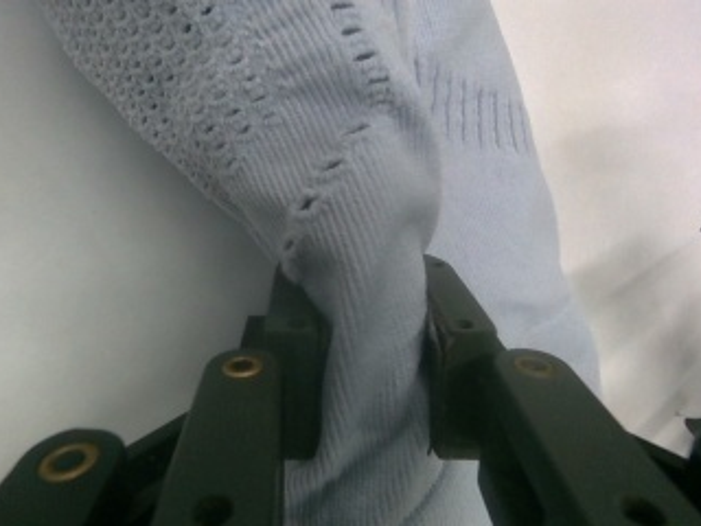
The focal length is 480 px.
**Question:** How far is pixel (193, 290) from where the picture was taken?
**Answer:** Estimated at 0.150m.

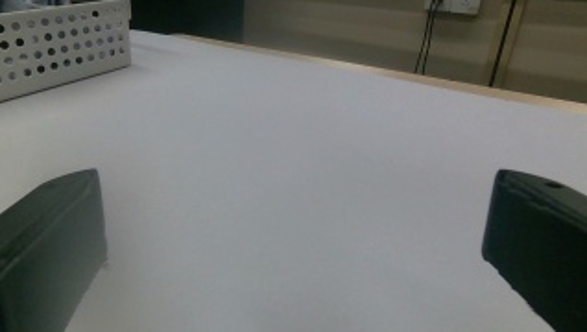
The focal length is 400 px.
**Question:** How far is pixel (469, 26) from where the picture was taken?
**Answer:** Estimated at 1.363m.

